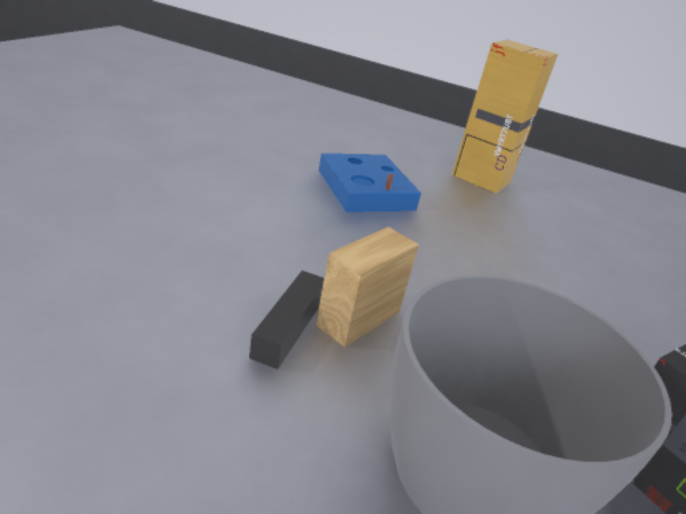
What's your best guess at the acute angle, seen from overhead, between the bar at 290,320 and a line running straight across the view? roughly 71 deg
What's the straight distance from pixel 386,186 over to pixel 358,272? roughly 8 in
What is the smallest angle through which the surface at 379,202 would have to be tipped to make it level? roughly 90 deg
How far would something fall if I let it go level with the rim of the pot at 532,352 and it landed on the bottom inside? roughly 3 in
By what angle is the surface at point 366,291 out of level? roughly 90 deg
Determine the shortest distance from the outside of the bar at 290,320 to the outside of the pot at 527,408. roughly 3 in
